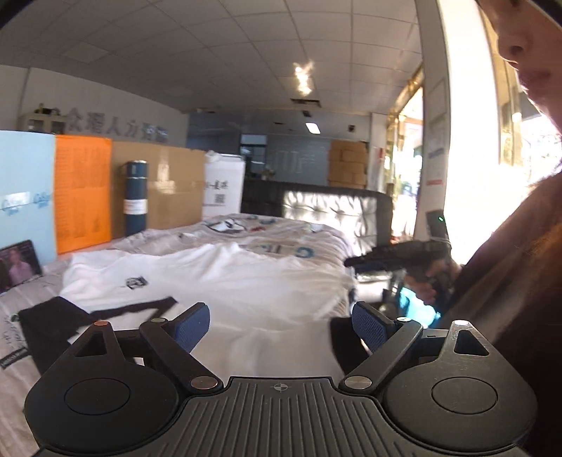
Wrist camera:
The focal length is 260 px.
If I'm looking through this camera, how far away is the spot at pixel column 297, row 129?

5.49 m

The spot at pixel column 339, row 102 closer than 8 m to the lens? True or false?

true

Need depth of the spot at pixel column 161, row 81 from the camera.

3.59 m

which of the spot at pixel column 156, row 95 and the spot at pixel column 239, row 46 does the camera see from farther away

the spot at pixel column 156, row 95

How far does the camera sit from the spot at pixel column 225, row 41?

2.46 m

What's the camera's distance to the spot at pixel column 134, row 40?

2.08 m

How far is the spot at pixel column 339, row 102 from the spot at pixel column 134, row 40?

3.76 m

